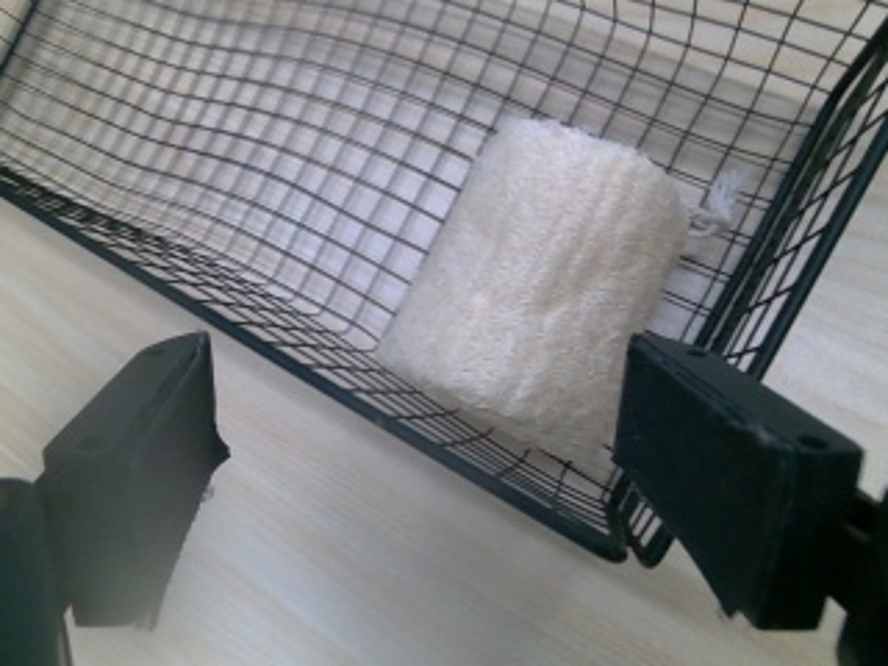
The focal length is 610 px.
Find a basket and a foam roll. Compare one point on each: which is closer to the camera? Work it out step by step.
Basket: pixel (240, 140), depth: about 26.4 cm
Foam roll: pixel (553, 253), depth: about 14.8 cm
Comparison: 14.8 < 26.4
Closer to the camera: foam roll
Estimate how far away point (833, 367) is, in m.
0.174
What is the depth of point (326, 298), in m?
0.235
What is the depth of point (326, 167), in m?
0.246
